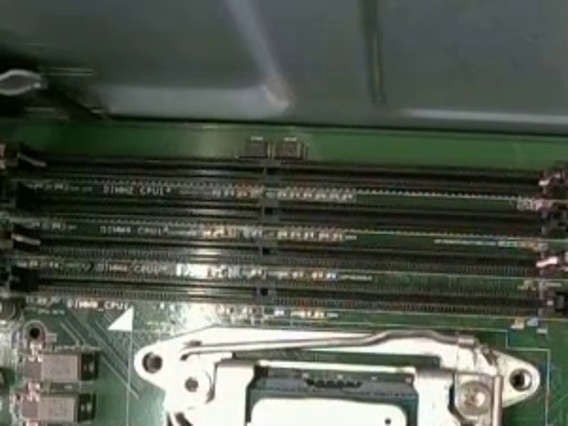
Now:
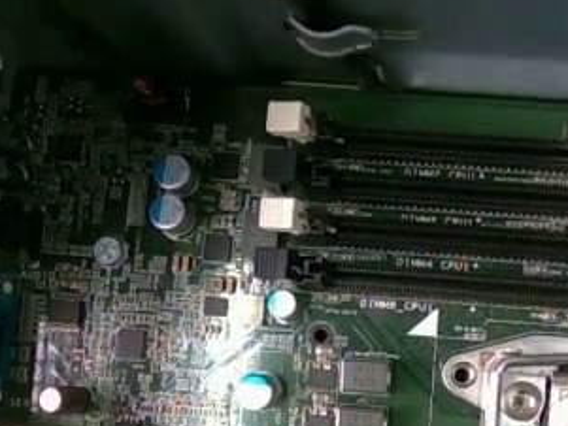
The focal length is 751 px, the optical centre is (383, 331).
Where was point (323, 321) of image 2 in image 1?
[36, 320]
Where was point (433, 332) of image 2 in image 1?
[129, 327]
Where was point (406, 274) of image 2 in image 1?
[105, 278]
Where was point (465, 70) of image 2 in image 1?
[147, 99]
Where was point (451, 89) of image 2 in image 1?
[143, 115]
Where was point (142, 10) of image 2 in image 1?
out of view
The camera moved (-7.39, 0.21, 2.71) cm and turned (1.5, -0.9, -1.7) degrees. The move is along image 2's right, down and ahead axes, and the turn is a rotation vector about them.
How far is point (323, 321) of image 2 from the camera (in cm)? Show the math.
In image 1: (36, 320)
Lens distortion: small
Corrected for the turn = (36, 320) rotated by (-1.5, 0.9, 1.7) degrees = (50, 330)
Shift in x = 50 - 323 = -273 px
Pixels from centre = 50 - 383 = -333 px
Depth = (focal length · move right - pixels from centre · move ahead) / shift = (751 · (-7.39) - (-333) · 2.71) / (-273) = (-5549.89 - (-902.43)) / (-273) = -4647.46 / (-273) = 17.0 cm
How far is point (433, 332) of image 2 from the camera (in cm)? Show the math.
In image 1: (129, 327)
Lens distortion: small
Corrected for the turn = (129, 327) rotated by (-1.5, 0.9, 1.7) degrees = (142, 339)
Shift in x = 142 - 433 = -291 px
Pixels from centre = 142 - 383 = -241 px
Depth = (focal length · move right - pixels from centre · move ahead) / shift = (751 · (-7.39) - (-241) · 2.71) / (-291) = (-5549.89 - (-653.11)) / (-291) = -4896.78 / (-291) = 16.8 cm
